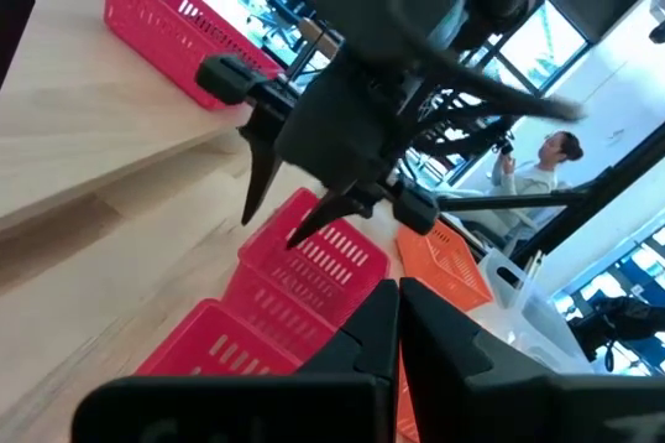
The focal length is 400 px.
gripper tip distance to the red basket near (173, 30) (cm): 37.3
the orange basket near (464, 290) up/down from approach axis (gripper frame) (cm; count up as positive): -16.1
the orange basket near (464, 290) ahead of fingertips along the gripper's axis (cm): 29.5
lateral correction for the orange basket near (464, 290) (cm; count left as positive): -10.3
